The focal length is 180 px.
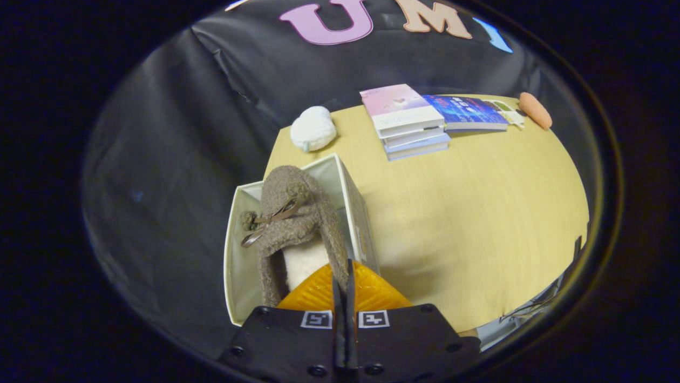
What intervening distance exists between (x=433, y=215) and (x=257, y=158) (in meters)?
0.68

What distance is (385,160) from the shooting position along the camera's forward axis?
0.43 metres

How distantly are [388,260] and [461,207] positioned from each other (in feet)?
0.65

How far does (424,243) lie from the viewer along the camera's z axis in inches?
11.76

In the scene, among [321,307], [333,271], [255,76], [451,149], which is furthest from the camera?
[255,76]

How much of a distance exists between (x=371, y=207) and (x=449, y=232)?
180mm

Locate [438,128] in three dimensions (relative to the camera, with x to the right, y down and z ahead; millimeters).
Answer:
(231, -173, 349)

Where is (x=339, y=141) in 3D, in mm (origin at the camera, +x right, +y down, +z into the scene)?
(-2, -177, 523)

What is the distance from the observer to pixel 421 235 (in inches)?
12.18

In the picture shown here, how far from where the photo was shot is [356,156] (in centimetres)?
46.6

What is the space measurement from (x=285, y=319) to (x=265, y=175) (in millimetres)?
555

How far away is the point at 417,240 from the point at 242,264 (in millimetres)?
323

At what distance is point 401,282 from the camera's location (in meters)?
0.27

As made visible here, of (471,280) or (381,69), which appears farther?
(381,69)

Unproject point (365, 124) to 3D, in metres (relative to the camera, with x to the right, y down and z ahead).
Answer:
(0.079, -0.250, 0.533)

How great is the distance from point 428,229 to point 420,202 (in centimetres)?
6.8

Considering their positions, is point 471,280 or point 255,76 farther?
point 255,76

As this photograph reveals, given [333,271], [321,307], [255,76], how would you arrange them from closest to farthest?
[321,307] < [333,271] < [255,76]

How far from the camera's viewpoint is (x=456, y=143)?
386mm

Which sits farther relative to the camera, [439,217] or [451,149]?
[451,149]

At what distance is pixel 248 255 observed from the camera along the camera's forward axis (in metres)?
0.26

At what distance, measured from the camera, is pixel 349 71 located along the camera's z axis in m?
0.58

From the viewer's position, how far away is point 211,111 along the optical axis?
1.473 ft
